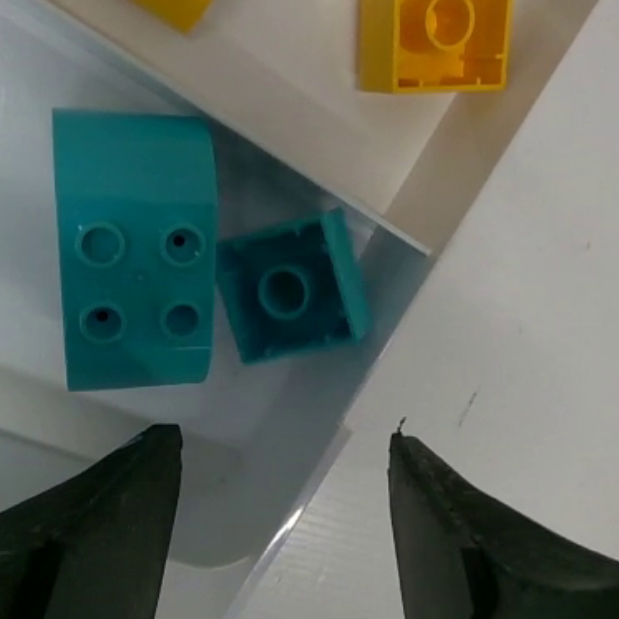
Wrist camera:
<question>If the small teal brick at (291,286) were pushed sideways until it fit snugly against the large teal brick at (135,249), which way would it travel in the photo, right or left?
a) left b) right</question>
<answer>a</answer>
<question>If the yellow brick at (435,25) is going to bump into the small teal brick at (291,286) by moving sideways, it has to move which way in the picture, left or right?
a) left b) right</question>
<answer>a</answer>
<question>If you stuck a marker halfway between the yellow brick at (435,25) and the large teal brick at (135,249), which side of the marker would the yellow brick at (435,25) be on, left or right?
a) left b) right</question>
<answer>b</answer>
